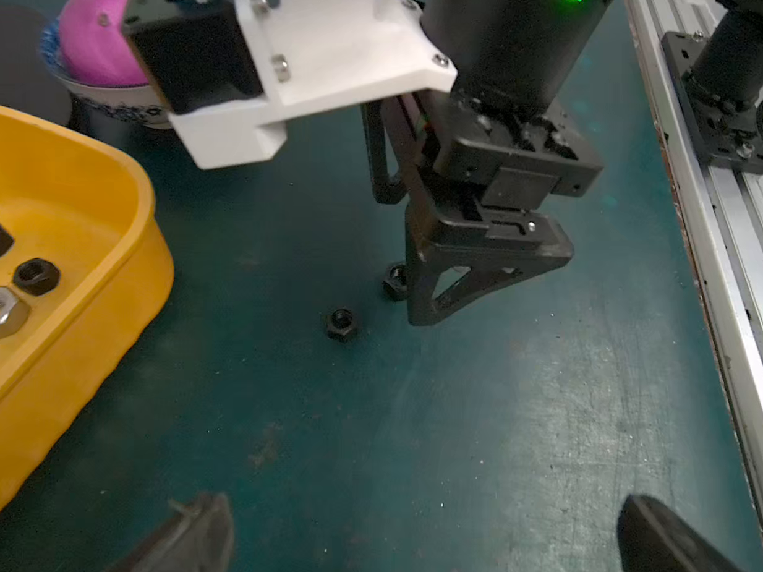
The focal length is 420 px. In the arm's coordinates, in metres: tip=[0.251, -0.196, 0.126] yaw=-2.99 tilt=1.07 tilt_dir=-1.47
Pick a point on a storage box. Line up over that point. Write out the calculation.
Storage box: at (50, 425)
Going straight down, the gripper lands at: (401, 553)
Offset right in the picture ~ -0.159 m
Offset up in the picture ~ 0.045 m
Picture right, in the arm's axes = (cos(yaw), sin(yaw)) = (cos(-2.99), sin(-2.99)) = (-0.989, -0.151)
Picture up, in the arm's axes = (-sin(yaw), cos(yaw)) = (0.151, -0.989)
Move = offset right * picture right + offset up * picture up = -0.159 * (-0.989, -0.151) + 0.045 * (0.151, -0.989) = (0.164, -0.020) m
Target = tip + move = (0.251, -0.196) + (0.164, -0.020) = (0.415, -0.216) m
Distance to move = sqrt(0.164**2 + (-0.020)**2) = 0.165 m
Lined up before moving (within 0.02 m)? 0.165 >= 0.02, so no
